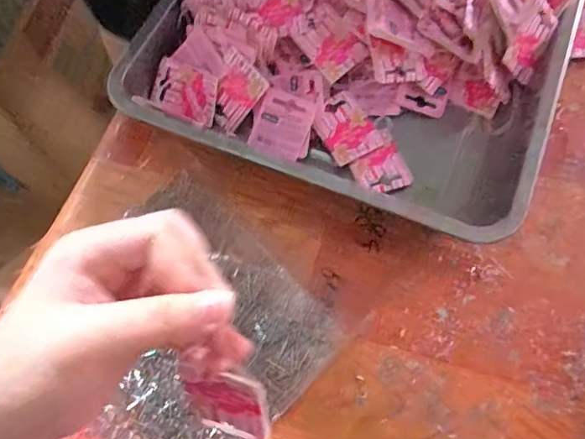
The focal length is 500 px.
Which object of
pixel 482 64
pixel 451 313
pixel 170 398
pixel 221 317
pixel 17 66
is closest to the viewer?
pixel 221 317

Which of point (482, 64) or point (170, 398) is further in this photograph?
point (482, 64)

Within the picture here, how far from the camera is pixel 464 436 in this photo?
34.5cm

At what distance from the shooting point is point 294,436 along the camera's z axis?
34.2 cm

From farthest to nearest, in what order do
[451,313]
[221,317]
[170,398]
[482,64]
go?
[482,64], [451,313], [170,398], [221,317]

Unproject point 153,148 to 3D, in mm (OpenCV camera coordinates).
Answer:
(-124, -63, 446)

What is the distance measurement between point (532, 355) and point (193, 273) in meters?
0.274

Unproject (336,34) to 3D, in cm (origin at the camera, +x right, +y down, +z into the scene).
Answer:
(3.9, -16.2, 44.2)

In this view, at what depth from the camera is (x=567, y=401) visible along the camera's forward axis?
0.355 metres

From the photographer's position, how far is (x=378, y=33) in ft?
1.363

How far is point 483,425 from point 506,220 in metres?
0.145

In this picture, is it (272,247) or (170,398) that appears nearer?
(170,398)

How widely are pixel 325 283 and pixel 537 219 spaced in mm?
185

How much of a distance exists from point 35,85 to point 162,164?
0.716 meters

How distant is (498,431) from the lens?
346mm

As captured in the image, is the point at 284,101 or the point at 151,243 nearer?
the point at 151,243

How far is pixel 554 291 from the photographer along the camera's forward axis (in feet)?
1.282

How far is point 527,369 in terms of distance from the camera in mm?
364

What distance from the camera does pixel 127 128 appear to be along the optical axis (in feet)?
1.464

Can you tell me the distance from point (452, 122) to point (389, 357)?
218 millimetres

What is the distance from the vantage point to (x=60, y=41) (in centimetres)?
99.2

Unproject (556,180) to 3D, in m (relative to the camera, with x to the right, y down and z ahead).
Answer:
(0.223, -0.033, 0.426)

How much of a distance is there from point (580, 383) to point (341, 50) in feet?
1.056
